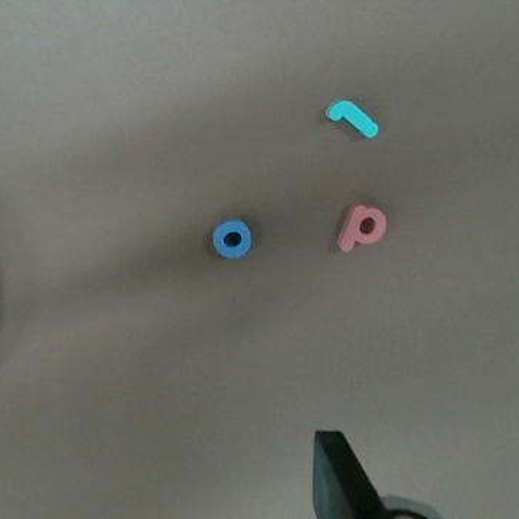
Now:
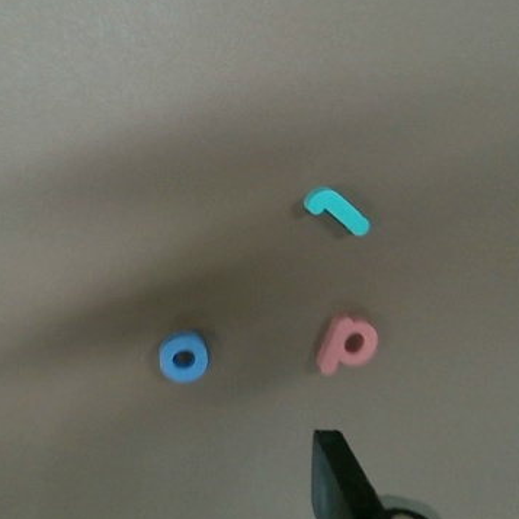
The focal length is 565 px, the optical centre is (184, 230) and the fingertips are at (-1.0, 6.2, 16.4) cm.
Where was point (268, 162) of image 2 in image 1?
[296, 79]
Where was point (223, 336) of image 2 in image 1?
[263, 221]
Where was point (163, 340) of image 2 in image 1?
[216, 224]
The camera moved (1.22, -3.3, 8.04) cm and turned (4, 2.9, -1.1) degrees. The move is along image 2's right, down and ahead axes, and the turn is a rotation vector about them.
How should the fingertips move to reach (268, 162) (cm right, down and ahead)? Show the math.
Same point in image 1: (296, 79)
Lens distortion: small
Corrected for the turn = (296, 79) rotated by (-4, -2.9, 1.1) degrees = (267, 124)
Parallax in y = 124 - 162 = -38 px
Pixels from centre = 124 - 230 = -106 px
Depth = (focal length * move down - pixels from centre * move ahead) / parallax = (565 * (-3.3) - (-106) * 8.04) / (-38) = (-1864.5 - (-852.24)) / (-38) = -1012.26 / (-38) = 26.6 cm
Right of the camera = (x - centre x) * depth / focal length = (268 - 184) * 26.6 / 565 = 4.0 cm
Down from the camera = (y - centre y) * depth / focal length = (162 - 230) * 26.6 / 565 = -3.2 cm
From the fingertips = (right, down, depth) - fingertips = (4.0, -3.2, 26.6) - (-1.0, 6.2, 16.4) = (5.0, -9.4, 10.2) cm
If I closed now, would that point be between the fingertips? no
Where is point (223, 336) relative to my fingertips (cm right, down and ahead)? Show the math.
Same point in image 1: (263, 221)
Lens distortion: small
Corrected for the turn = (263, 221) rotated by (-4, -2.9, 1.1) degrees = (234, 262)
Parallax in y = 262 - 336 = -74 px
Pixels from centre = 262 - 230 = 32 px
Depth = (focal length * move down - pixels from centre * move ahead) / parallax = (565 * (-3.3) - 32 * 8.04) / (-74) = (-1864.5 - 257.28) / (-74) = -2121.78 / (-74) = 28.7 cm
Right of the camera = (x - centre x) * depth / focal length = (223 - 184) * 28.7 / 565 = 2.0 cm
Down from the camera = (y - centre y) * depth / focal length = (336 - 230) * 28.7 / 565 = 5.4 cm
From the fingertips = (right, down, depth) - fingertips = (2.0, 5.4, 28.7) - (-1.0, 6.2, 16.4) = (3.0, -0.8, 12.3) cm
If I closed now, would that point be between the fingertips? no
